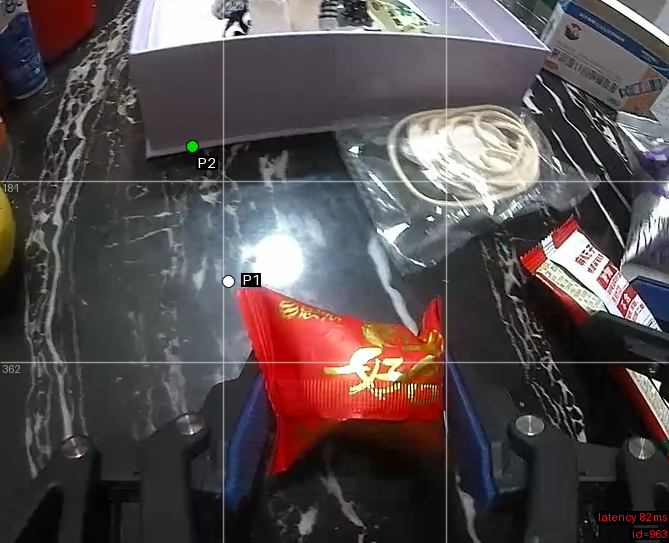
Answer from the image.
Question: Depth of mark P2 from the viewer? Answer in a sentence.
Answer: The depth of mark P2 is 6.9 inches.

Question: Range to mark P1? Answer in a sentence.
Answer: Mark P1 has a depth from the camera of 5.9 inches.

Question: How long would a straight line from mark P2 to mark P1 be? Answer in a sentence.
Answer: The distance separating mark P2 and mark P1 is roughly 2.9 inches.

